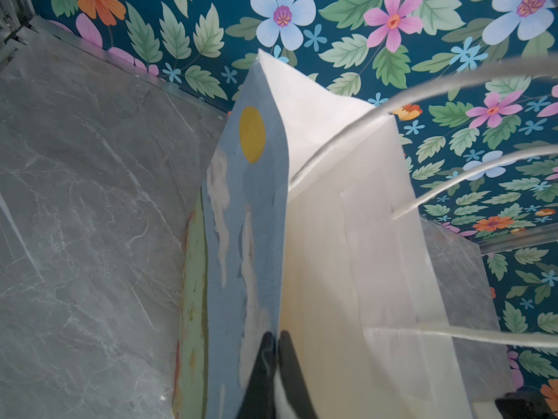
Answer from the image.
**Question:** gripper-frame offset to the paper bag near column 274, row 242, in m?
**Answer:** 0.001 m to the left / 0.030 m up / 0.025 m forward

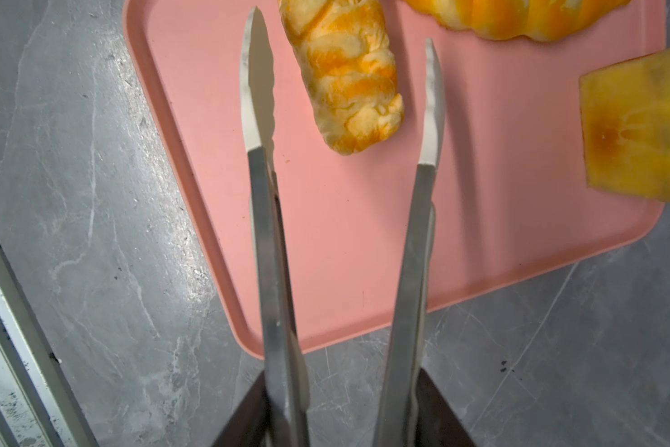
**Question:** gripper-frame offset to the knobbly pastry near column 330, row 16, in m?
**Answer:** 0.003 m to the left / 0.102 m up / 0.140 m forward

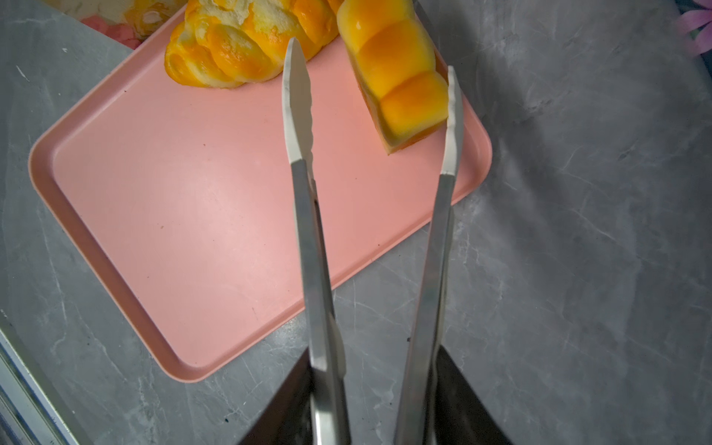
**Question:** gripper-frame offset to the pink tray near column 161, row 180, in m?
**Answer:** 0.205 m to the left / 0.006 m up / 0.174 m forward

